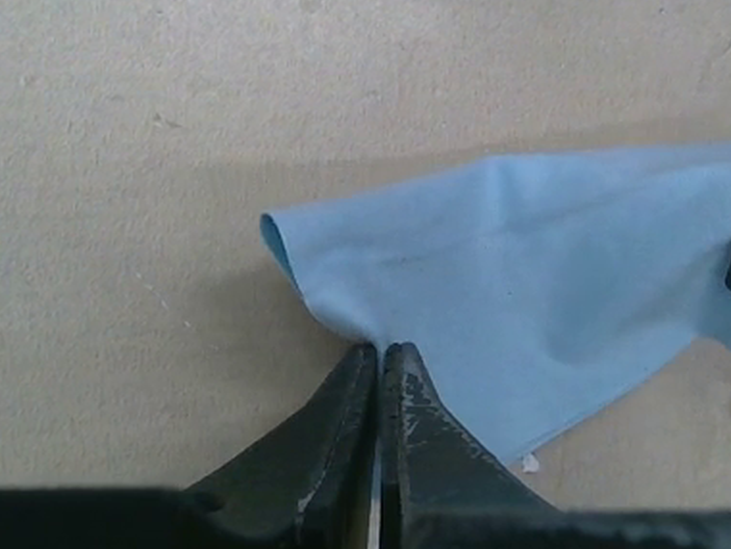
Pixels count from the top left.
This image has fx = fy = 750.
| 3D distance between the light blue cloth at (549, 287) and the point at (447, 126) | 2 in |
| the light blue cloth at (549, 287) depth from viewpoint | 7 in |
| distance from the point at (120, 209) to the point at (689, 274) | 5 in |
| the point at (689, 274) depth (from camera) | 7 in |
